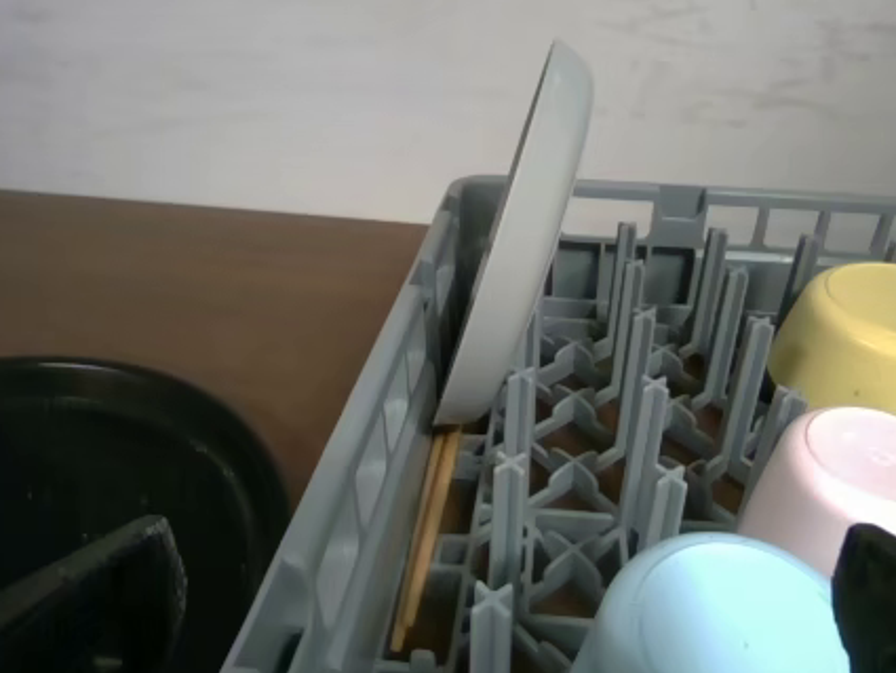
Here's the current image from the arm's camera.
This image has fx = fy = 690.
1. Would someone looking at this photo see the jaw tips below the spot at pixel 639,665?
no
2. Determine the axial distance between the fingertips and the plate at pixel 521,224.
0.171 meters
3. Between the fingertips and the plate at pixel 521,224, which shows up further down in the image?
the fingertips
